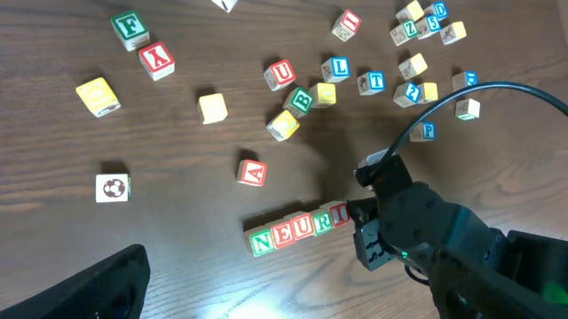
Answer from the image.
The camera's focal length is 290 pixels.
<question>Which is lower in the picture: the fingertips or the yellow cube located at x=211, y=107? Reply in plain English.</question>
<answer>The fingertips are lower in the picture.</answer>
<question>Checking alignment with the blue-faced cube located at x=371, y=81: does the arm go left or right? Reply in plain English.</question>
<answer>For the blue-faced cube located at x=371, y=81, it's right.</answer>
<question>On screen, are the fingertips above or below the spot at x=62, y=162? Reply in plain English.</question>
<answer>In the photo, the fingertips are below the spot at x=62, y=162.</answer>
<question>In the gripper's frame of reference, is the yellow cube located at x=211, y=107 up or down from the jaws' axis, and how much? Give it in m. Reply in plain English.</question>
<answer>Shift 0.029 metres down.</answer>
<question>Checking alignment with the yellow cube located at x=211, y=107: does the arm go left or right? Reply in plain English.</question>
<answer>For the yellow cube located at x=211, y=107, it's left.</answer>
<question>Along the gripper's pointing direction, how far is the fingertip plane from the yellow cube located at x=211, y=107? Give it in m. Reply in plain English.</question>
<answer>Approx. 0.285 metres.</answer>
